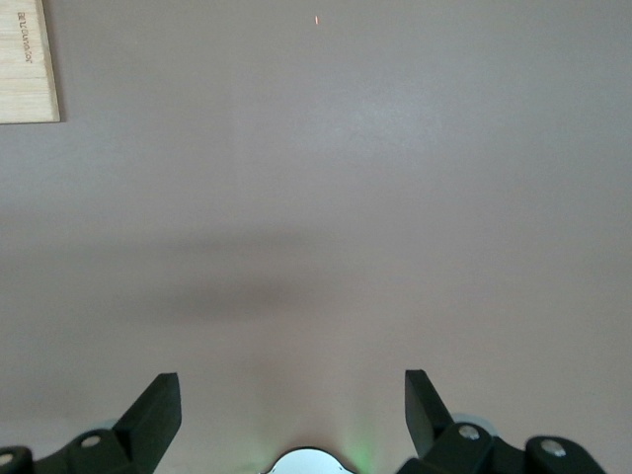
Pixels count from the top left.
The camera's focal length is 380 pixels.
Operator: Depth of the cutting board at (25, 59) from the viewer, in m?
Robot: 0.58 m
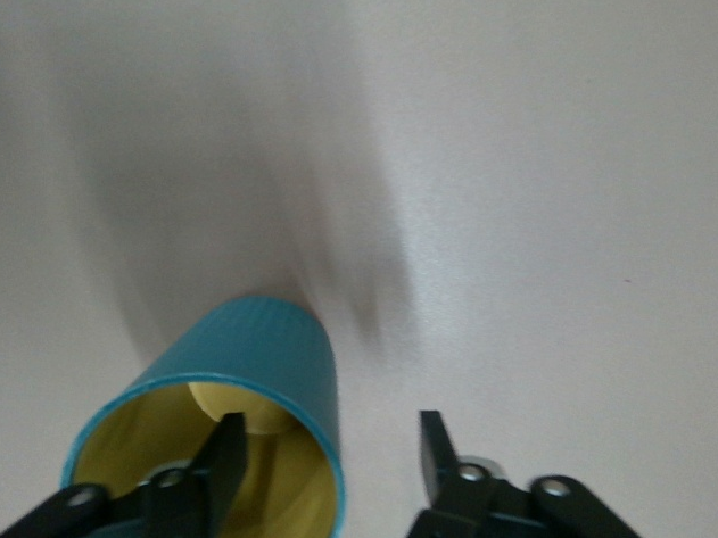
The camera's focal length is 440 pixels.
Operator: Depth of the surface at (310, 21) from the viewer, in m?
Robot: 0.18 m
